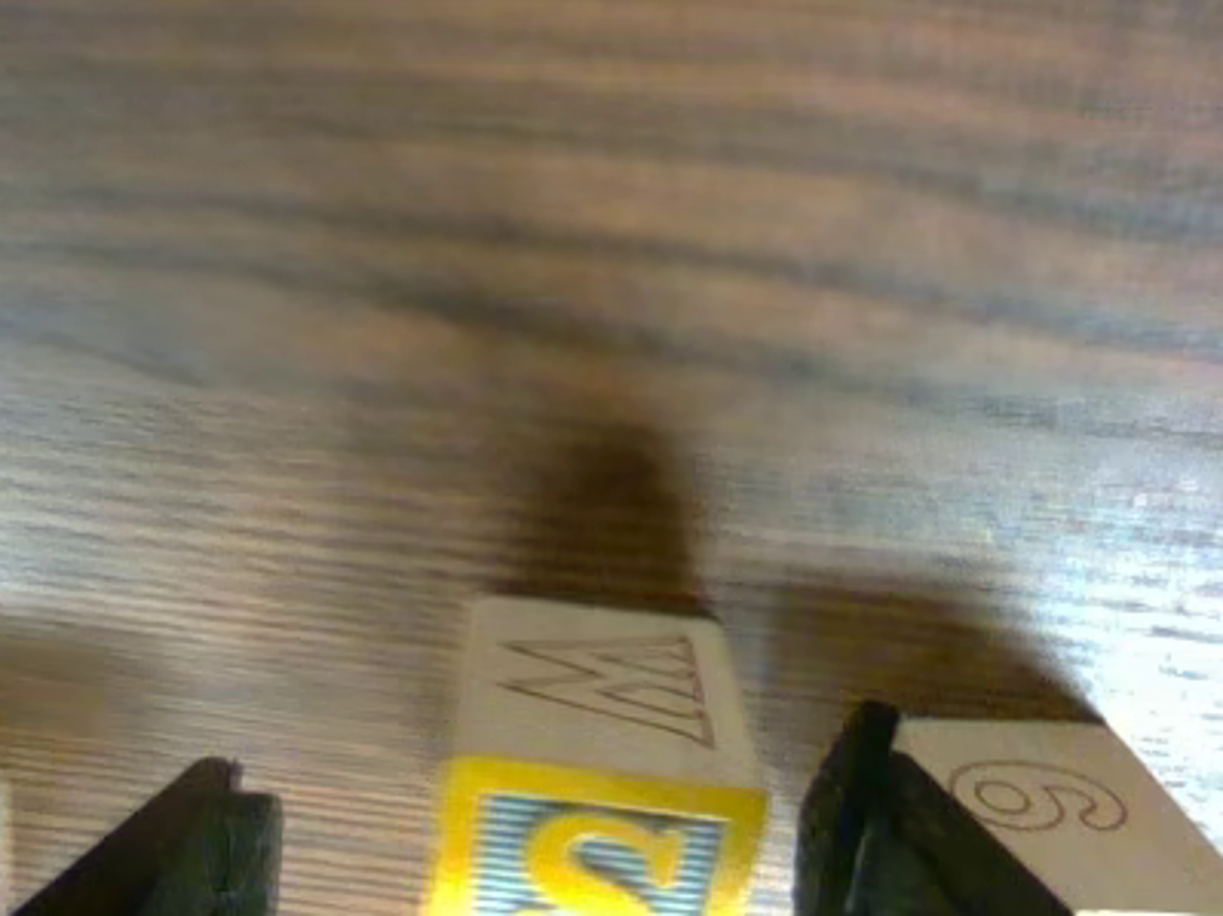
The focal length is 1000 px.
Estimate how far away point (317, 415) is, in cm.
11.2
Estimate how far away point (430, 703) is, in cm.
12.4
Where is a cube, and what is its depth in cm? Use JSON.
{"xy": [1052, 782], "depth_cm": 10.9}
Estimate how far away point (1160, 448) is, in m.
0.107
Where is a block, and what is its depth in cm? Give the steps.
Location: (602, 782)
Edges: (444, 789), (759, 834)
Size in the image = sqrt((759 - 444)^2 + (834 - 789)^2) = 318 px
Actual size ≈ 2.9 cm
Depth = focal length * actual size / size in the image = 1000 * 2.9 / 318 = 9.1 cm
